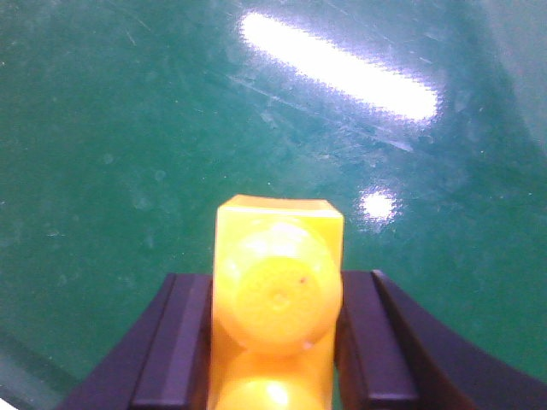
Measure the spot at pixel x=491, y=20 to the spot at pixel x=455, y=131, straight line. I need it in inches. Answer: 5
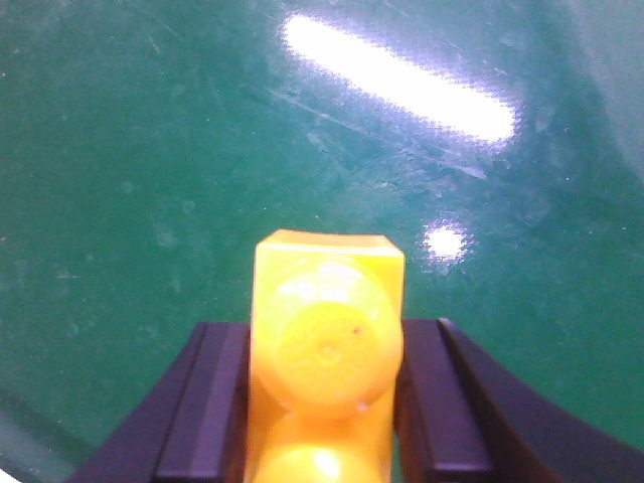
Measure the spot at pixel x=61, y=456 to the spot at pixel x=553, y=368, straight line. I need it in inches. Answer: 11
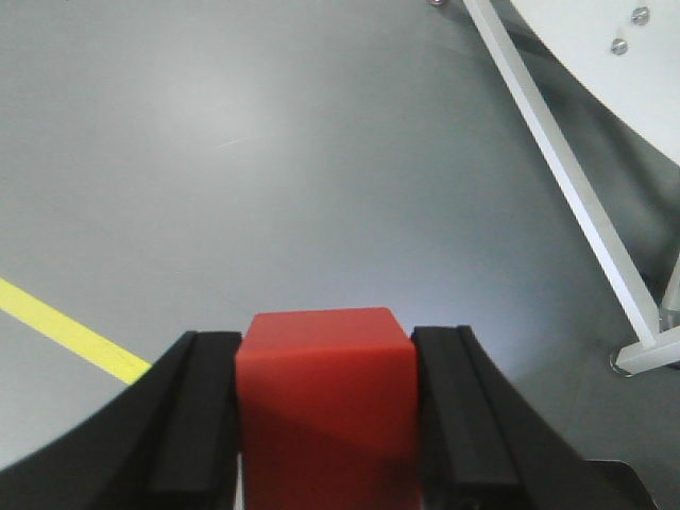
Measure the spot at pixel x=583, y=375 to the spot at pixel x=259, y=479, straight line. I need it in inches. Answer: 45
